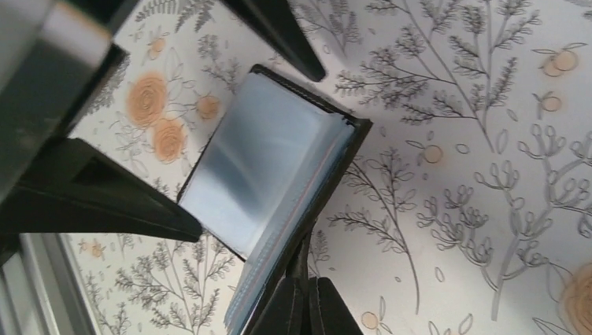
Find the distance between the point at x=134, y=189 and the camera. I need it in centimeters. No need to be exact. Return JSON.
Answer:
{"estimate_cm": 16}
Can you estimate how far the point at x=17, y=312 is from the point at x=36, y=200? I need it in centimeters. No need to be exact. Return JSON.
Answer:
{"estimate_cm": 24}
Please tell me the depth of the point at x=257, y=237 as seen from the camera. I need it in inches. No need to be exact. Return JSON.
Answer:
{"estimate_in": 8}
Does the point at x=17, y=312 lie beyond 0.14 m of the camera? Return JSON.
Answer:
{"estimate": true}
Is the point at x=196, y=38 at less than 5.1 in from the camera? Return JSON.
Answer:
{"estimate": false}
